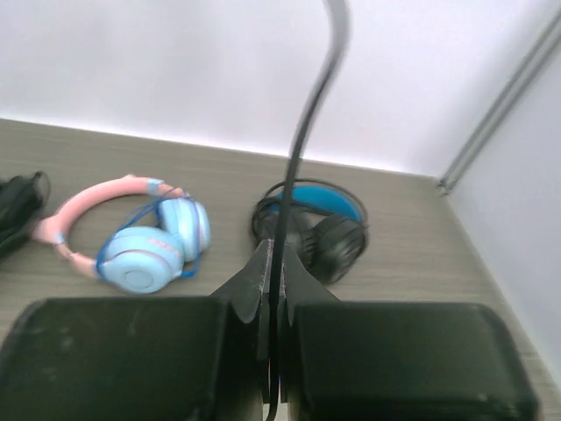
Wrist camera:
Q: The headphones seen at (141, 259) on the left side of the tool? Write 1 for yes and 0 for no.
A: 1
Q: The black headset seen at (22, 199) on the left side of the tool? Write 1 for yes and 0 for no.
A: 1
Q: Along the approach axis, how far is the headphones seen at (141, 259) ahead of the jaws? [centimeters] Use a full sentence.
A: Along where the gripper points, the separation between its tips and the headphones seen at (141, 259) is 12.3 centimeters.
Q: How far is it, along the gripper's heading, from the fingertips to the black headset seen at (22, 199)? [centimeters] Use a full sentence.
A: The black headset seen at (22, 199) lies ahead of the gripper tips, along the gripper axis, by 19.8 centimeters.
